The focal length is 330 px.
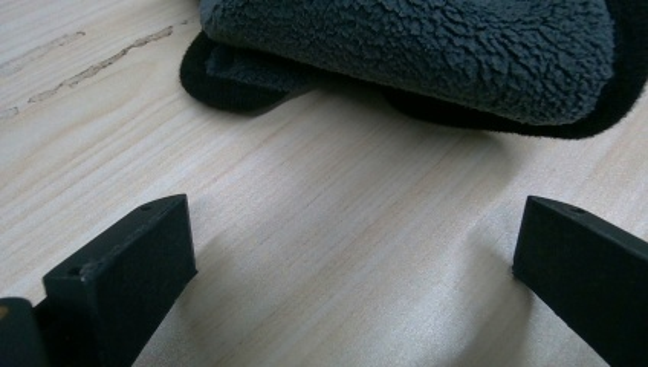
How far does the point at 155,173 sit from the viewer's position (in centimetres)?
11.2

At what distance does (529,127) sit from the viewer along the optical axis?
0.101 m

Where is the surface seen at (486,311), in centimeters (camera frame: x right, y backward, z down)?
(4.6, -9.2, 3.6)

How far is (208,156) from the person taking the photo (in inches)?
4.52

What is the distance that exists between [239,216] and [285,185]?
18 mm

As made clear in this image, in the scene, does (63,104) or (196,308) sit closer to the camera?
(196,308)

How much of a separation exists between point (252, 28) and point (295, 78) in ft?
0.082

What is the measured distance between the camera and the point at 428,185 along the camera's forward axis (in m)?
0.110

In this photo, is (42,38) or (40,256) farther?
(42,38)

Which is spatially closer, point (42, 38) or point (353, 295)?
point (353, 295)

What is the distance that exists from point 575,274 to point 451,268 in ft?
0.109

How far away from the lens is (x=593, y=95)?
3.28 inches

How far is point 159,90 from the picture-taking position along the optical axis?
0.128 metres

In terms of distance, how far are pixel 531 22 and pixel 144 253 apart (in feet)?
0.340

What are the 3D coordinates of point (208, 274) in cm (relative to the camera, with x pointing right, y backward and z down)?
(-3.4, -9.7, 2.7)

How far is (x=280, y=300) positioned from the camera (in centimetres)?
9.4

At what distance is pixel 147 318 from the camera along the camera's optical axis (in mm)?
65

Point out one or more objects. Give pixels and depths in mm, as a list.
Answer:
- tabletop [336,230]: 103 mm
- grey fleece cloth [427,52]: 87 mm
